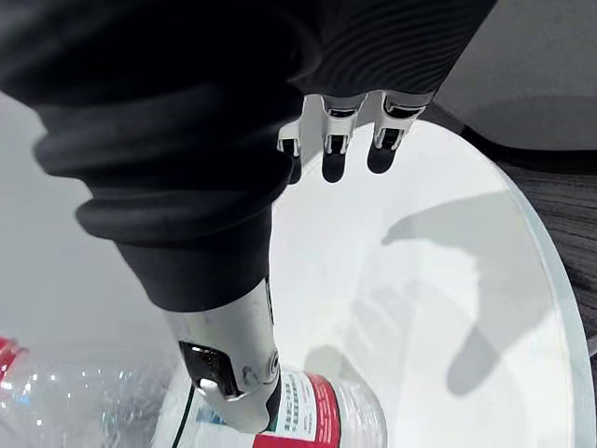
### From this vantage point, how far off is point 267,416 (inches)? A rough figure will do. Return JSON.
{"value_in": 3}

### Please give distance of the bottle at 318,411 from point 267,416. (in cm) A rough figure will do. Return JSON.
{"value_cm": 11}

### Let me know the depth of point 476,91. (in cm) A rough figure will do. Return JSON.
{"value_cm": 43}

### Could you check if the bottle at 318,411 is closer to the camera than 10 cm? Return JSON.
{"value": false}

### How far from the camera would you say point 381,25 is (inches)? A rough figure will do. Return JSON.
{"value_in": 2}

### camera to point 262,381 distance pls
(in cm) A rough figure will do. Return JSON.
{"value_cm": 8}

